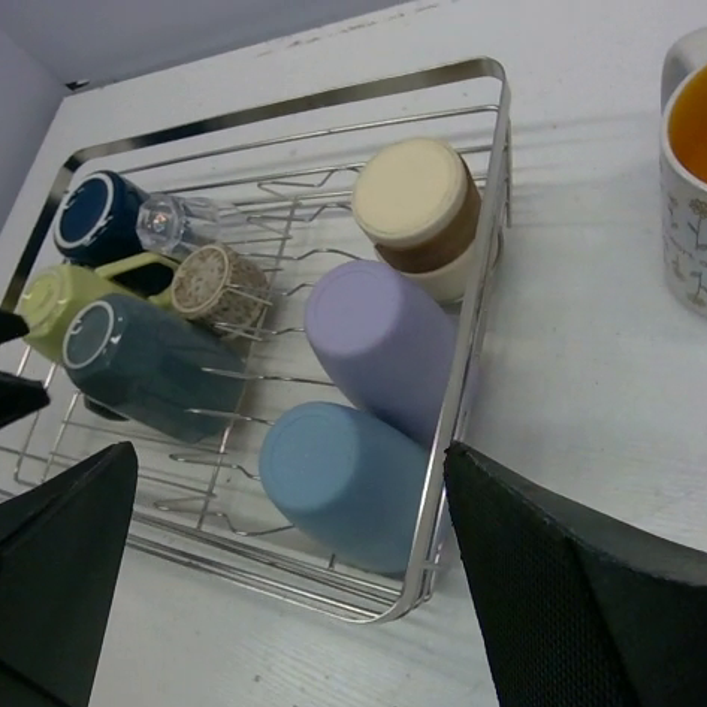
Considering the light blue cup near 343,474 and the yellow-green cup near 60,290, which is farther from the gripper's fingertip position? the yellow-green cup
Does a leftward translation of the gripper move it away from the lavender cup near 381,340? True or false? true
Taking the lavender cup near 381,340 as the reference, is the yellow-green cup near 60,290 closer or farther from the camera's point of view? farther
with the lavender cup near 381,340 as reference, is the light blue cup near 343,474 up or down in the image down
